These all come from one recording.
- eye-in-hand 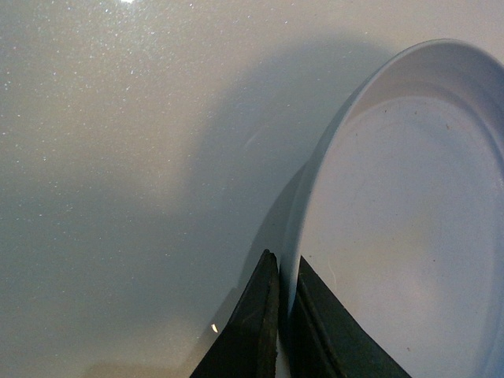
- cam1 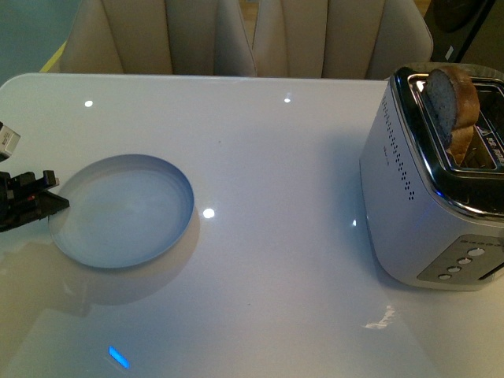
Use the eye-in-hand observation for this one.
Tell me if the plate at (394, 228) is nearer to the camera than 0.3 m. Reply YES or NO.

YES

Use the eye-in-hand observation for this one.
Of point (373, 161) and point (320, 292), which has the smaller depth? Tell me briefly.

Should be point (320, 292).

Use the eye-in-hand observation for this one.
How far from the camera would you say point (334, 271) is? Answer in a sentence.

It's roughly 0.117 m from the lens.

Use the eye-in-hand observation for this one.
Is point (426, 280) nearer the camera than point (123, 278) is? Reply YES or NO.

NO

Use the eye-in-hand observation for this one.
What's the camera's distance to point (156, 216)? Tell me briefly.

0.110 m.

